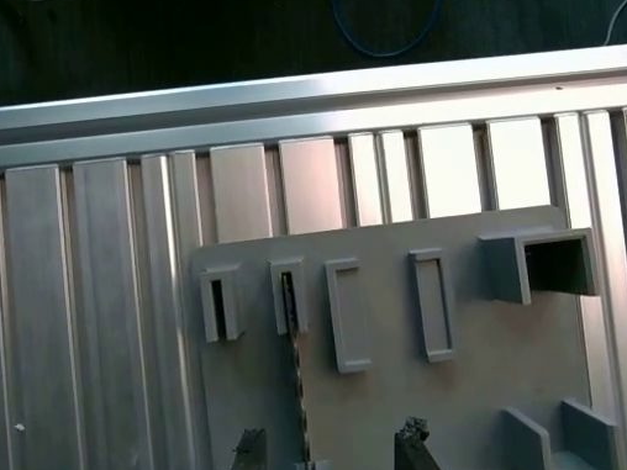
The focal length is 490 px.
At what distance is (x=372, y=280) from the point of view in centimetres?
27.0

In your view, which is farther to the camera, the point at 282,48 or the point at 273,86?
the point at 282,48

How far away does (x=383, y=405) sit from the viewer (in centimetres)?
26.9

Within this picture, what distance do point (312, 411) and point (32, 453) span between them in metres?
0.160

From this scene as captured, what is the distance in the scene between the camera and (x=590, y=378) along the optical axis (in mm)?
279

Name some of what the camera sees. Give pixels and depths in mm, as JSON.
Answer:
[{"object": "grey holder block", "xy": [442, 400], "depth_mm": 271}]

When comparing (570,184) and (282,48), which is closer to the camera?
(570,184)

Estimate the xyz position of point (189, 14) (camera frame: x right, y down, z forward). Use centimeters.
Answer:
(-28.1, -50.1, 109.2)

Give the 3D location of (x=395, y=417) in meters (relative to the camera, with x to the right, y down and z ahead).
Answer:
(0.045, 0.100, 0.269)

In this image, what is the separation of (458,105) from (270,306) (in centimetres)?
15.6

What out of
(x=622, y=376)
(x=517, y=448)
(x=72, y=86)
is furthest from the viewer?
(x=72, y=86)

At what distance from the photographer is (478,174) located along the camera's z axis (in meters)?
0.289

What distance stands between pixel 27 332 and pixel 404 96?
0.254 m

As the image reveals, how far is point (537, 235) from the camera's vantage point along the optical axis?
23.8 cm

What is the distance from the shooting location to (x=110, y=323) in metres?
0.270

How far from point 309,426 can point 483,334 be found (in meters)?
0.108

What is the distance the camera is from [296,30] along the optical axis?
110.6 cm

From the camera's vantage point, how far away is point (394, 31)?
112.1 cm
